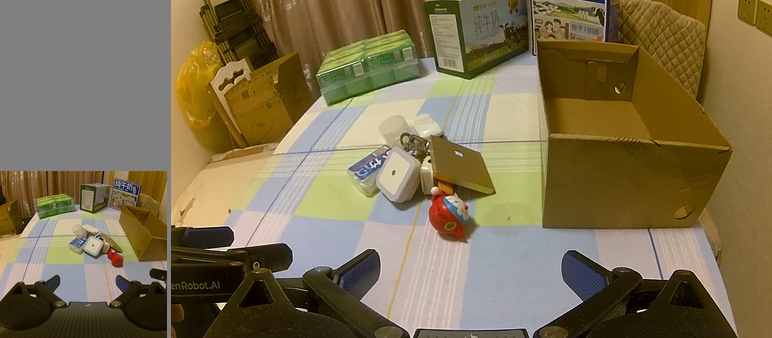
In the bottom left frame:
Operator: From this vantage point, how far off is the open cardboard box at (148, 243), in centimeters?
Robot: 28.5 centimeters
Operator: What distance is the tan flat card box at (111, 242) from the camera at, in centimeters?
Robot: 35.7 centimeters
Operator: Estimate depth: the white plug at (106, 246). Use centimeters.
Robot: 35.5 centimeters
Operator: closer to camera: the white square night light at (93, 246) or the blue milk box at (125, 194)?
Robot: the white square night light
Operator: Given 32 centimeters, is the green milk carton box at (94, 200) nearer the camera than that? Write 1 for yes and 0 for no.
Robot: 0
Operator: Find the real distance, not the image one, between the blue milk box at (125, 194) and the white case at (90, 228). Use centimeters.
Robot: 48.0 centimeters
